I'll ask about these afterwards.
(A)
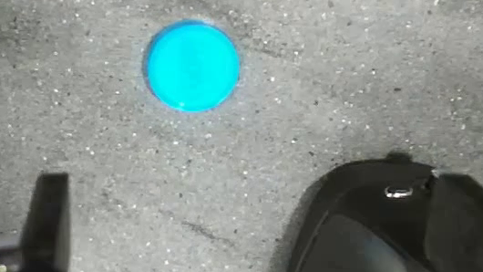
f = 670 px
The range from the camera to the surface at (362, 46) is 572 mm.
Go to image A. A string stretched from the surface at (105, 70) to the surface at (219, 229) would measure 183 mm.
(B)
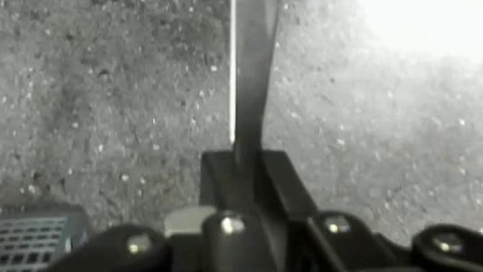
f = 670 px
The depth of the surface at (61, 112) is 332 mm.
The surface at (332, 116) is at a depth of 343 mm.
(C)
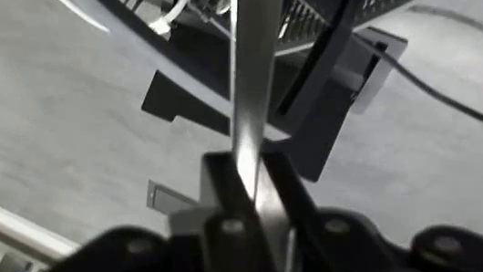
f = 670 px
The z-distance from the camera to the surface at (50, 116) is 1077 mm.
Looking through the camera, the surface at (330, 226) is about 133 mm away.
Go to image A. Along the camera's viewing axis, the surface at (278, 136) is 590 mm out.
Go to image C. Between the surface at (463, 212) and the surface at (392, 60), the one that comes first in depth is the surface at (392, 60).
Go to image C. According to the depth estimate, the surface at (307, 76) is 418 mm from the camera.
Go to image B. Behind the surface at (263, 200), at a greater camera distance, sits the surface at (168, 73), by 169 mm.
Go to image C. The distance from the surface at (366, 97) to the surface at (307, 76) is 291 mm.
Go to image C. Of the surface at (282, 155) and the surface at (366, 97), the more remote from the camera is the surface at (366, 97).
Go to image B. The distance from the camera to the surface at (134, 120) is 336 mm.
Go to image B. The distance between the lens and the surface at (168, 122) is 338 mm.
